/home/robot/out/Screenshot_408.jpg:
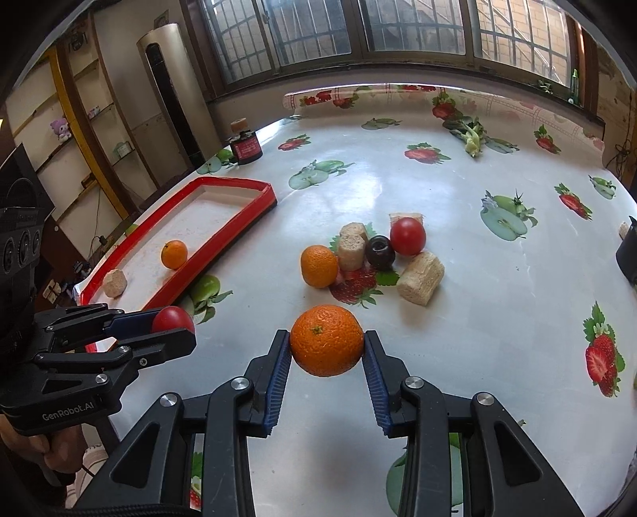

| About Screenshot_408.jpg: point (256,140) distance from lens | 42.2 centimetres. |
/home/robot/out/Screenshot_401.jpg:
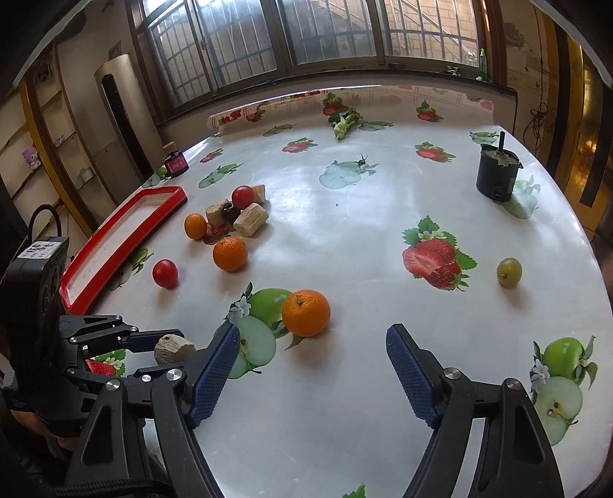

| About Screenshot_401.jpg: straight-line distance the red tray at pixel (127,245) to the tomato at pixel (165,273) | 14.6 centimetres. |
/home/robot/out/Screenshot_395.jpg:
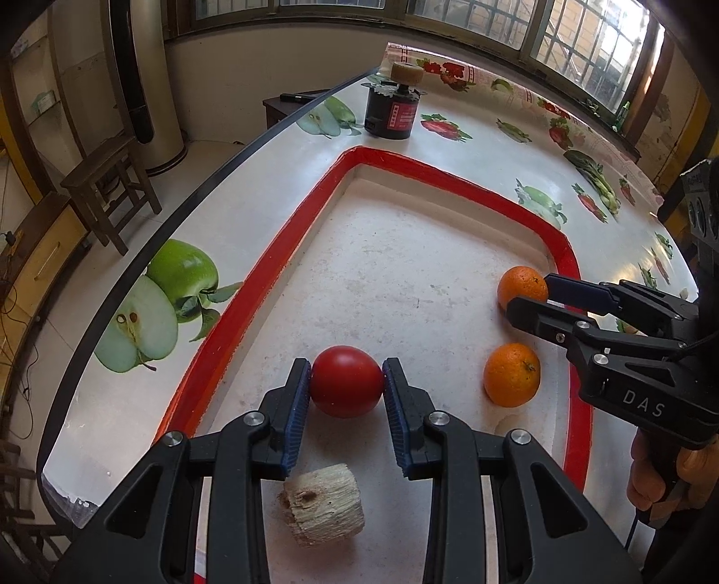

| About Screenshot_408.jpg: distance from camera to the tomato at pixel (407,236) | 17.7 centimetres. |
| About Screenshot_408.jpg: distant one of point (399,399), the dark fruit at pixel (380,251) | The dark fruit at pixel (380,251). |
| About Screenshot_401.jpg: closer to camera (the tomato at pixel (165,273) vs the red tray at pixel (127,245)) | The tomato. |
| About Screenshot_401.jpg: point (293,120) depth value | 61.3 centimetres. |
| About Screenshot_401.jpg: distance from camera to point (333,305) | 19.0 centimetres. |
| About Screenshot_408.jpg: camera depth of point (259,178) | 37.6 centimetres. |
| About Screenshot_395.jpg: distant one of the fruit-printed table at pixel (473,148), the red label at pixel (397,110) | The fruit-printed table. |
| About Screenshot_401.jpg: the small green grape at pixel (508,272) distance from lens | 15.1 centimetres. |
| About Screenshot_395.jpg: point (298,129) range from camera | 23.3 centimetres. |
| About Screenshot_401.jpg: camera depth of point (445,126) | 43.8 centimetres. |
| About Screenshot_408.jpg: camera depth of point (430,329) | 16.4 centimetres. |
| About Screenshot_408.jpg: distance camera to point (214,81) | 145.3 centimetres. |
